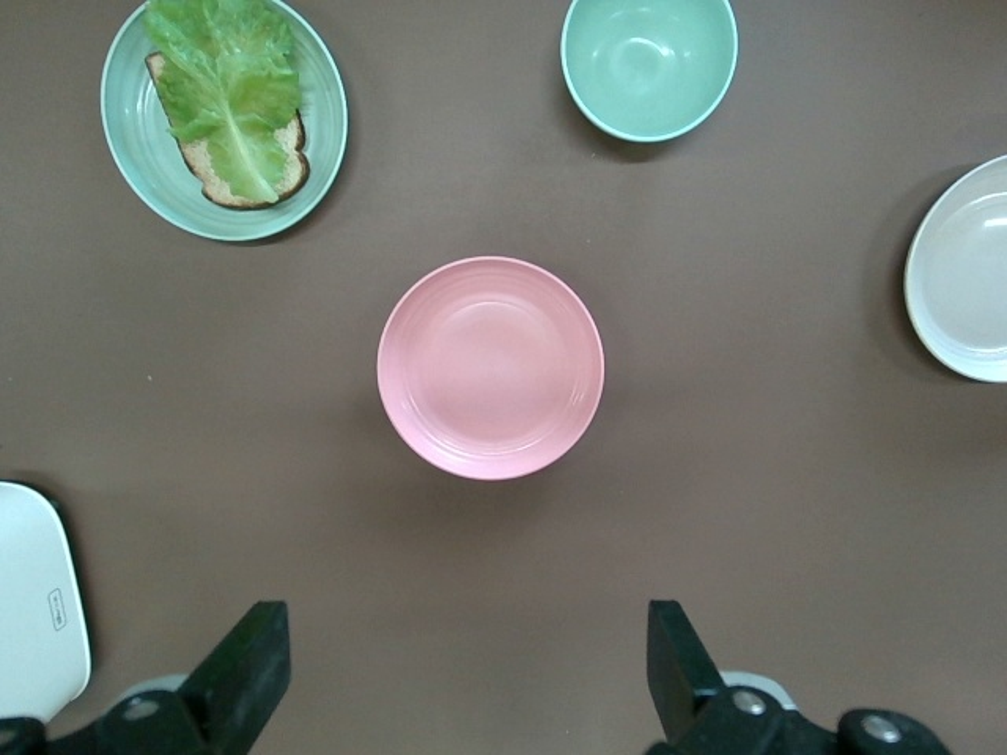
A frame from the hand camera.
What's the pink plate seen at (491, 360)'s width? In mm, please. 195 millimetres
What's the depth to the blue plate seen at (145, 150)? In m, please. 0.506 metres
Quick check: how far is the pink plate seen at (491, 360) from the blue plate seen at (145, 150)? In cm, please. 34.1 centimetres
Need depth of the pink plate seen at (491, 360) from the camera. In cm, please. 55.1 centimetres
